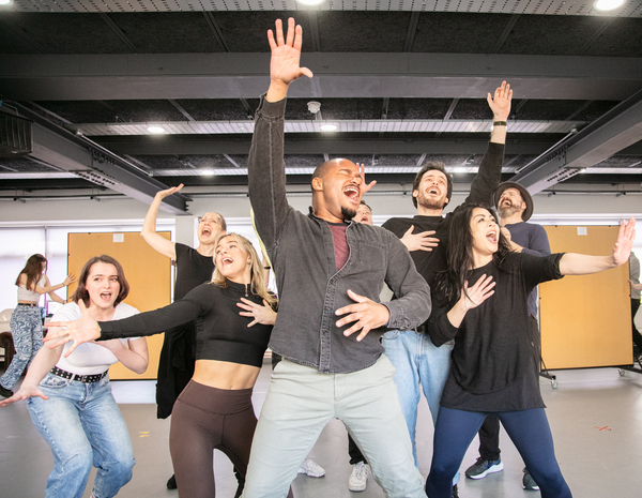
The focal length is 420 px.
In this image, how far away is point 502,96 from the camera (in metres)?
2.42

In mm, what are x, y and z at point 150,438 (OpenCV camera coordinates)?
(-1494, 1658, 3688)

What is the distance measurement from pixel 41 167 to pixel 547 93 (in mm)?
7772

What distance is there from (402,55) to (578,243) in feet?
13.0

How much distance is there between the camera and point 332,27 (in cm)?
352

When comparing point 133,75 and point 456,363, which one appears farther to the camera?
point 133,75

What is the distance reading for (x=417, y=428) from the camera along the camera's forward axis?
150 inches

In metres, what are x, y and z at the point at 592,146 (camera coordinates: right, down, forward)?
(3.32, -1.26, 5.16)

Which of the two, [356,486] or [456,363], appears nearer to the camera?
[456,363]

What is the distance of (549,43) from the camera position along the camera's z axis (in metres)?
3.79

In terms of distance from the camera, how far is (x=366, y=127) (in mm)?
5578

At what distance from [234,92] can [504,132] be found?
258cm

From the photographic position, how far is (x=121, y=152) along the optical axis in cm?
645

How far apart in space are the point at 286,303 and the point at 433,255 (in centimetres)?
99

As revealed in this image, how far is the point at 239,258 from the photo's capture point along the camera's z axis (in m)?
2.08

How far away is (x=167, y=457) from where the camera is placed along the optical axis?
3238 mm

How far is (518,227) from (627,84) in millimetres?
2601

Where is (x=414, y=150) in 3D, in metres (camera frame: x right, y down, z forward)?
(1.44, -1.52, 6.48)

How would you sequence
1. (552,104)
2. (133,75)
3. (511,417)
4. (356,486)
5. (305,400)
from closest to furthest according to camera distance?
1. (305,400)
2. (511,417)
3. (356,486)
4. (133,75)
5. (552,104)

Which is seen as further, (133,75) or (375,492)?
(133,75)

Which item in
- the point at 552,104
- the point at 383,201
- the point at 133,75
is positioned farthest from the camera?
the point at 383,201

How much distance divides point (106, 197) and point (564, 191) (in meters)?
9.70

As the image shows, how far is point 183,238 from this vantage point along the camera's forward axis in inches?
350
